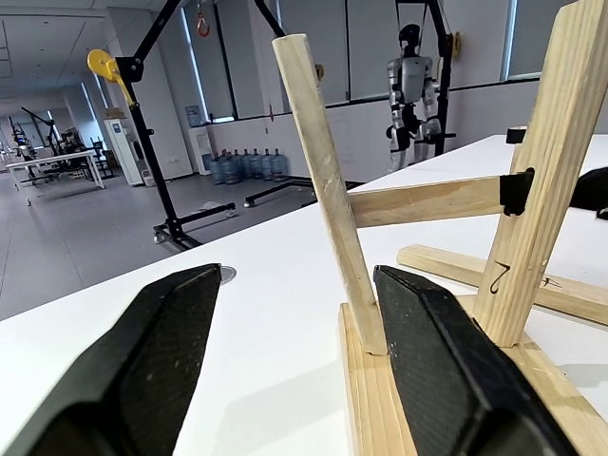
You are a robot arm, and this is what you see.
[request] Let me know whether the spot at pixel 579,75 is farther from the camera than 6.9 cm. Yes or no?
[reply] Yes.
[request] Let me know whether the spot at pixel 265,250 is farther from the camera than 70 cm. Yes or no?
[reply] No.
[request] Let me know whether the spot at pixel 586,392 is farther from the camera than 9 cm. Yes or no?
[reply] Yes.
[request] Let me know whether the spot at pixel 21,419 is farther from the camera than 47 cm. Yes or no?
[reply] No.
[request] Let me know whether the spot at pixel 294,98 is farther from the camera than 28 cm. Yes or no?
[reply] No.
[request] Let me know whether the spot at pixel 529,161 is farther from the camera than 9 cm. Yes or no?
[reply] Yes.
